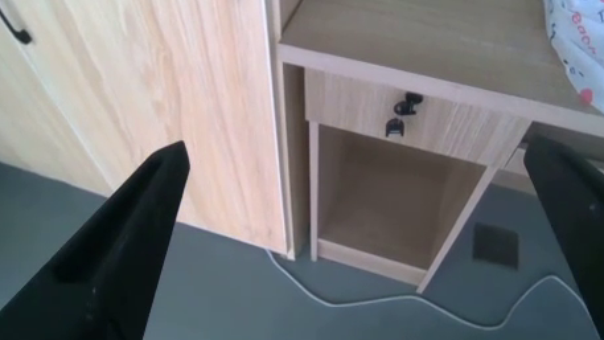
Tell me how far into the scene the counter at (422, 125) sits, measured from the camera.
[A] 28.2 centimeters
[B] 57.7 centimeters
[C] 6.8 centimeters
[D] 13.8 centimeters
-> B
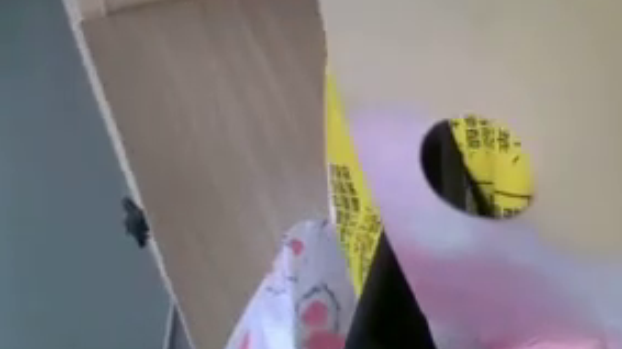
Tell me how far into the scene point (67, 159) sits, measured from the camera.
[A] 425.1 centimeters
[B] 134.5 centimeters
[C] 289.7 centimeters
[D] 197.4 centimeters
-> B
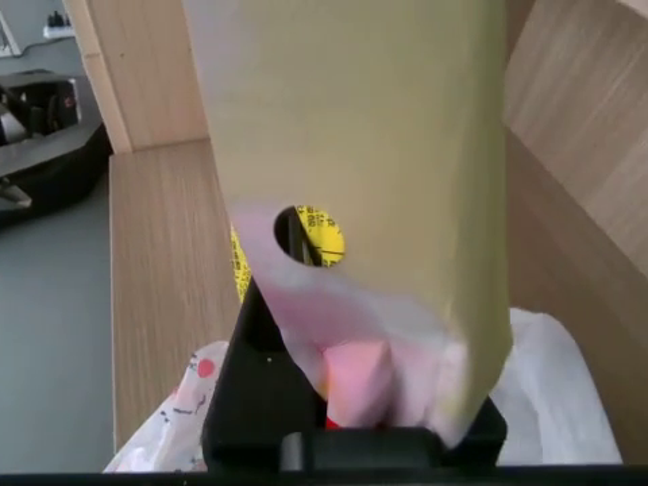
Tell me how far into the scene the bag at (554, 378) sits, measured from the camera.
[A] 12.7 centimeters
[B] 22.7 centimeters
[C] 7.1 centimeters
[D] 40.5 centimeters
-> B
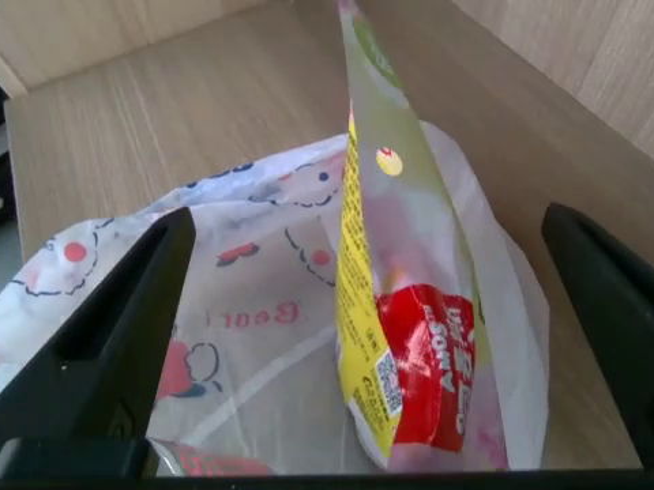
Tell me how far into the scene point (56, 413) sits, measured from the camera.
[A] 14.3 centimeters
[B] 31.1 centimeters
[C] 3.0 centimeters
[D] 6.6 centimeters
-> D
